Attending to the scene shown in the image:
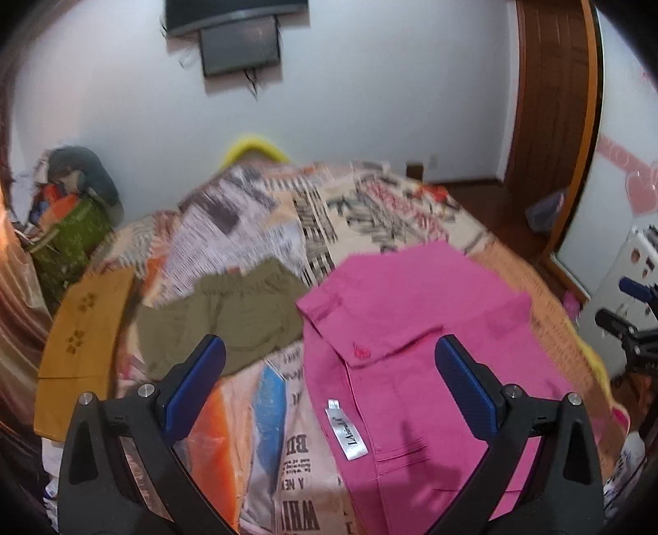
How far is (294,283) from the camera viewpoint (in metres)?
0.432

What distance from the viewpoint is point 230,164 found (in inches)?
49.64

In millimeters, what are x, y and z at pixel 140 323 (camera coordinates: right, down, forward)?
(-335, 103, 344)

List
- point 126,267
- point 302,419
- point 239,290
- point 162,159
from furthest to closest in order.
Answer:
point 162,159 > point 126,267 > point 239,290 > point 302,419

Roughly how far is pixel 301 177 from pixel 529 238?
1.630 metres

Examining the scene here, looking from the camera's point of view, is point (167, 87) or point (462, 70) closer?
point (167, 87)

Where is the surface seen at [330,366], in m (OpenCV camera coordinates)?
(0.000, 0.105, 0.248)

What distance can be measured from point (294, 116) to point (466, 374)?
1464 mm

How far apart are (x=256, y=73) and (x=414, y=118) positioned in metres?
1.041

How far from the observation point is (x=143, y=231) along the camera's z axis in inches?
28.93

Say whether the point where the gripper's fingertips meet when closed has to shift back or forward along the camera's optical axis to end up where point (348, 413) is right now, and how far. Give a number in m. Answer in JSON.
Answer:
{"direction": "forward", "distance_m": 0.074}

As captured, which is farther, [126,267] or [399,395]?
[126,267]

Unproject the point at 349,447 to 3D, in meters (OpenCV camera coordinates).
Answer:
(0.017, 0.154, 0.172)

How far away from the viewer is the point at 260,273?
0.456 metres

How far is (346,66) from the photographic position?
1.103m

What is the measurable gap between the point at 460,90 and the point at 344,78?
0.920 metres

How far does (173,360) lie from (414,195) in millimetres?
606

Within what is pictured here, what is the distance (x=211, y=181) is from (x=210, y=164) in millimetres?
771

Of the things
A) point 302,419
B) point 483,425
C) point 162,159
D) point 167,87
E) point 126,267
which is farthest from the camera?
point 162,159

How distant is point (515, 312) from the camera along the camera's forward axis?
10.89 inches

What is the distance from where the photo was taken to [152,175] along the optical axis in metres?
1.136

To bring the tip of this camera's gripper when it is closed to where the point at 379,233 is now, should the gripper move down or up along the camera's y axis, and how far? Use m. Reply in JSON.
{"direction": "up", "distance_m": 0.097}

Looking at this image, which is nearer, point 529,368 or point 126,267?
point 529,368

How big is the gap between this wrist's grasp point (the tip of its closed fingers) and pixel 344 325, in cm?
16.6

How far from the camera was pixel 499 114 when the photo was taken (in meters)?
1.530

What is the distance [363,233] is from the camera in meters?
0.492

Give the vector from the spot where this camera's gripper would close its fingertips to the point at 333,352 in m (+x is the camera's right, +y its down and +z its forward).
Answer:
(0.004, 0.060, 0.130)
